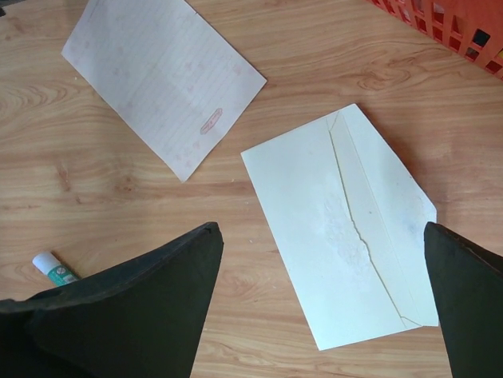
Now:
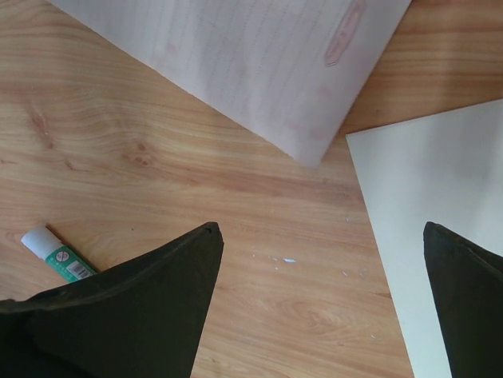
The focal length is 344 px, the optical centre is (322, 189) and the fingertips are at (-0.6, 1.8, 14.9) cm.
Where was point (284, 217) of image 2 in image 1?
[213, 209]
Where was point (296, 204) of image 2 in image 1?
[219, 199]
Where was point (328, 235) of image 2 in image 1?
[238, 215]
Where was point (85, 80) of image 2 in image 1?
[99, 144]
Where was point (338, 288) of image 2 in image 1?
[247, 253]
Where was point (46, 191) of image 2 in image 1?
[57, 223]
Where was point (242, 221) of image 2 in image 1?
[189, 217]
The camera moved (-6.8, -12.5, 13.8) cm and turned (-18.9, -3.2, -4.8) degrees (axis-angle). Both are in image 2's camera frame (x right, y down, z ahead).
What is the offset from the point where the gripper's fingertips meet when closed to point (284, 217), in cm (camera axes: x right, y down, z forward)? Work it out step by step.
Match in image 1: (213, 209)
Lens distortion: small
Without the rotation = (213, 209) rotated by (18.9, 3.2, 4.8) degrees = (234, 85)
Disparity in y = 85 - 217 = -132 px
Pixels from centre = 85 - 189 = -104 px
Depth = (focal length * move down - pixels from centre * move ahead) / disparity = (344 * (-12.5) - (-104) * 13.8) / (-132) = (-4300 - (-1435.2)) / (-132) = -2864.8 / (-132) = 21.7 cm
Right of the camera = (x - centre x) * depth / focal length = (284 - 322) * 21.7 / 344 = -2.4 cm
Down from the camera = (y - centre y) * depth / focal length = (217 - 189) * 21.7 / 344 = 1.8 cm
Offset = (right, down, depth) - fingertips = (-2.4, 1.8, 21.7) - (-0.6, 1.8, 14.9) = (-1.8, 0.0, 6.8) cm
Is that point where the fingertips would close? no
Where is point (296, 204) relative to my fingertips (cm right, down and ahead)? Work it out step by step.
Match in image 1: (219, 199)
Lens distortion: small
Without the rotation = (219, 199) rotated by (18.9, 3.2, 4.8) degrees = (240, 75)
Disparity in y = 75 - 204 = -129 px
Pixels from centre = 75 - 189 = -114 px
Depth = (focal length * move down - pixels from centre * move ahead) / disparity = (344 * (-12.5) - (-114) * 13.8) / (-129) = (-4300 - (-1573.2)) / (-129) = -2726.8 / (-129) = 21.1 cm
Right of the camera = (x - centre x) * depth / focal length = (296 - 322) * 21.1 / 344 = -1.6 cm
Down from the camera = (y - centre y) * depth / focal length = (204 - 189) * 21.1 / 344 = 0.9 cm
Offset = (right, down, depth) - fingertips = (-1.6, 0.9, 21.1) - (-0.6, 1.8, 14.9) = (-1.0, -0.9, 6.2) cm
Is that point where the fingertips would close? no
